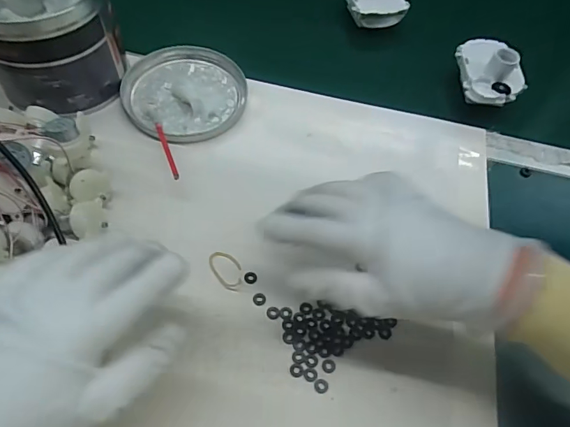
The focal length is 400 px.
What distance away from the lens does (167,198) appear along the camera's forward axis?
15.08 inches

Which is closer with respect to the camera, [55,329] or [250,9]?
[55,329]

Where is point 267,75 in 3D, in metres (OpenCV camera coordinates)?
(-0.025, -0.186, 0.571)

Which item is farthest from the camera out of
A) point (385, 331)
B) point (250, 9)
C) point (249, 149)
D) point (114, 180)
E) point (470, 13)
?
point (470, 13)

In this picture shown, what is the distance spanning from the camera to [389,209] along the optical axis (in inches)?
10.34

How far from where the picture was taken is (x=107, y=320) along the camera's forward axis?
0.22m

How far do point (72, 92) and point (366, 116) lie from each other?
0.30 m

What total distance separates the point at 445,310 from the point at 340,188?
0.361ft

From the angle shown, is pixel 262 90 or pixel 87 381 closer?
pixel 87 381

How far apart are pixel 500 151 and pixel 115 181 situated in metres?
0.39

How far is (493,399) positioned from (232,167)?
308mm

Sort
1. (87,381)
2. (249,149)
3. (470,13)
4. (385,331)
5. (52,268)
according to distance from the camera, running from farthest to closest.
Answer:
(470,13)
(249,149)
(385,331)
(52,268)
(87,381)

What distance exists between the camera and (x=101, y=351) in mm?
210

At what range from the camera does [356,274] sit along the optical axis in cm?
25.2

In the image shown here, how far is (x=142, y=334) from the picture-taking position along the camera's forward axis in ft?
0.75

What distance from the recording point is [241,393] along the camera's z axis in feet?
0.95

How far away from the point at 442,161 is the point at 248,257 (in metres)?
0.23

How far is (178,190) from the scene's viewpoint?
1.277ft

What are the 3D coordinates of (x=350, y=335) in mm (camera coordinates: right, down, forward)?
(53, 100, 321)

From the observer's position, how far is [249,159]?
42.3cm

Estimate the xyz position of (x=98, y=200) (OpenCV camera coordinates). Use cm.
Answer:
(-16.2, -1.0, 35.1)

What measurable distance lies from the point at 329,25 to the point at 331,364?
1.436ft
